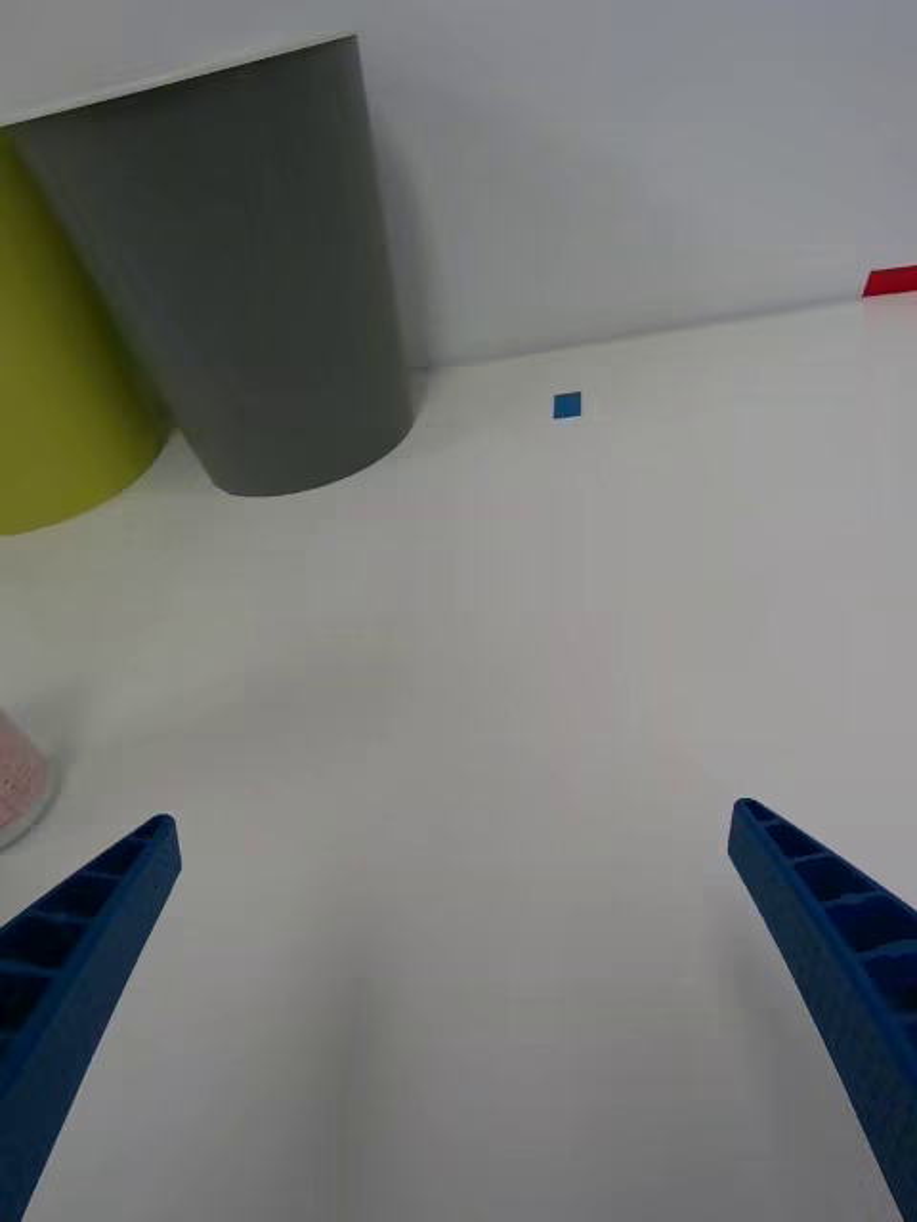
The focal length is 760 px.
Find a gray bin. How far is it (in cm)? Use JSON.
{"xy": [249, 268], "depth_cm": 40.1}
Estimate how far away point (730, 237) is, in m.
0.543
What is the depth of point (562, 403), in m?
0.522
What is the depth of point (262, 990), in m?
0.237
